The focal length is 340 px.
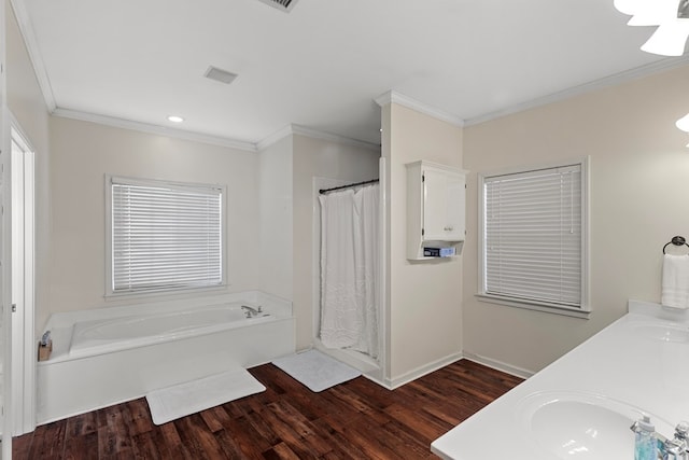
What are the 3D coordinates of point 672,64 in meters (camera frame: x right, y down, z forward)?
(2.16, -1.09, 2.24)

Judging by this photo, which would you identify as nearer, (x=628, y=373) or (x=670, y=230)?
(x=628, y=373)

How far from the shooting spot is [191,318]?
146 inches

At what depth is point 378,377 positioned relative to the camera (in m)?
2.96

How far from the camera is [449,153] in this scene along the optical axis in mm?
3330

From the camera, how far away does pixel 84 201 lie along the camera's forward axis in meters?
3.25

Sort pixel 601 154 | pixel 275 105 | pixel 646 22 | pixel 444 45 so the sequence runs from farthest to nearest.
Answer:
pixel 275 105
pixel 601 154
pixel 444 45
pixel 646 22

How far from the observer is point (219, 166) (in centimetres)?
406

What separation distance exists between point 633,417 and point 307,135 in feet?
11.1

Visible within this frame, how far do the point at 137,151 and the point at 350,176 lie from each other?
2.32 metres

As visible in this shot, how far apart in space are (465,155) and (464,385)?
2160mm

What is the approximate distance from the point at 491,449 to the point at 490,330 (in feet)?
8.68

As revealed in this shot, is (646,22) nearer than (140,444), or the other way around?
(646,22)

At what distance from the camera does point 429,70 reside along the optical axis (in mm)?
2414

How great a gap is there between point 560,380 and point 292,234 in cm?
282

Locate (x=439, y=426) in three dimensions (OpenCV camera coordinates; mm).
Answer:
(648, 1334, 2307)

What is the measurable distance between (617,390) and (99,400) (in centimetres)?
319

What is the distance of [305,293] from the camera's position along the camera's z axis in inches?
147

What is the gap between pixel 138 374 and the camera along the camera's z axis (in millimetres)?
2711

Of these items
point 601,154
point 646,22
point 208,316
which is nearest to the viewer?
point 646,22

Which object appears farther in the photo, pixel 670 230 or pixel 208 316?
pixel 208 316

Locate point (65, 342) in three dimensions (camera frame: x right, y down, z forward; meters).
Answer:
(-2.32, 0.93, 2.81)

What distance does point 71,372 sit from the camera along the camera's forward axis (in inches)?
96.0
